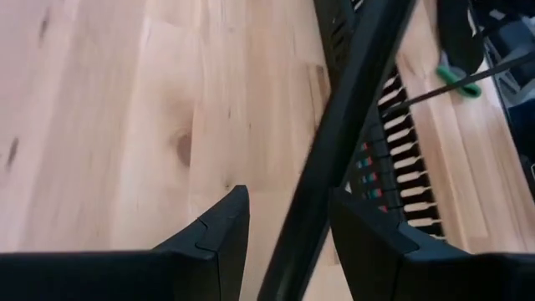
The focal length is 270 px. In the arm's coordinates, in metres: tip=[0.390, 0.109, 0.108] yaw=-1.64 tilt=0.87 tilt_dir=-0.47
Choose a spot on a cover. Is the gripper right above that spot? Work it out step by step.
Cover: pixel (334, 150)
Going straight down, the gripper lands at: (225, 233)
Gap right in the picture ≈ 0.012 m
Gap up in the picture ≈ 0.019 m
Picture right, in the arm's axes = (cos(yaw), sin(yaw)) = (cos(-1.64), sin(-1.64)) = (-0.069, -0.998)
Picture up, in the arm's axes = (-sin(yaw), cos(yaw)) = (0.998, -0.069)
Move = gap right × picture right + gap up × picture up = 0.012 × (-0.069, -0.998) + 0.019 × (0.998, -0.069) = (0.018, -0.013) m
New position = tip + move = (0.390, 0.109) + (0.018, -0.013) = (0.408, 0.096) m
Distance to move = √(0.018² + (-0.013)²) = 0.022 m
Lined up (within 0.02 m)? 0.022 ≥ 0.02, so no
